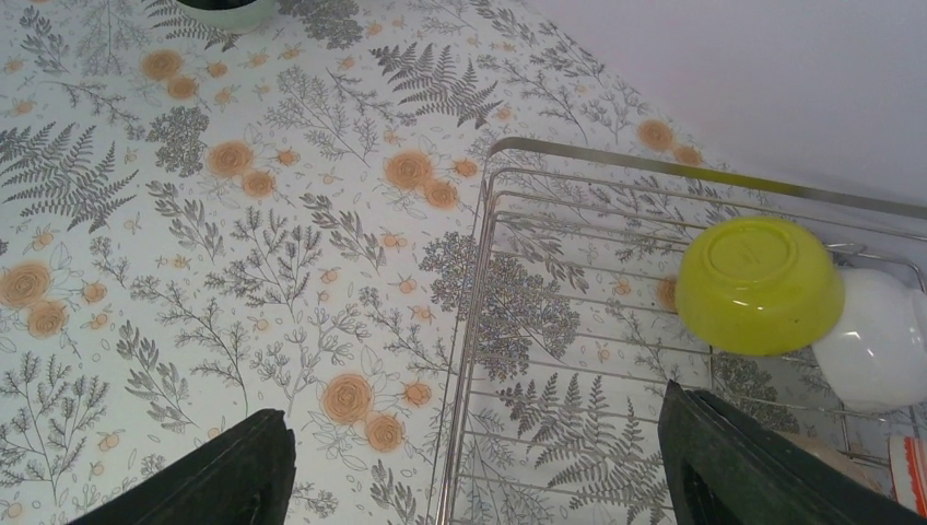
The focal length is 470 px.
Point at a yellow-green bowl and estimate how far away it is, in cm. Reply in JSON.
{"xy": [761, 283], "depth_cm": 31.7}
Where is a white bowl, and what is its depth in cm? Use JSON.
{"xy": [870, 354], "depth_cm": 31.9}
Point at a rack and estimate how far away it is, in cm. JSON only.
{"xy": [574, 345], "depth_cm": 40.6}
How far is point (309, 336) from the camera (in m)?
0.392
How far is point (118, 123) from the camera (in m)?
0.458
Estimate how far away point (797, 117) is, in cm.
41.0
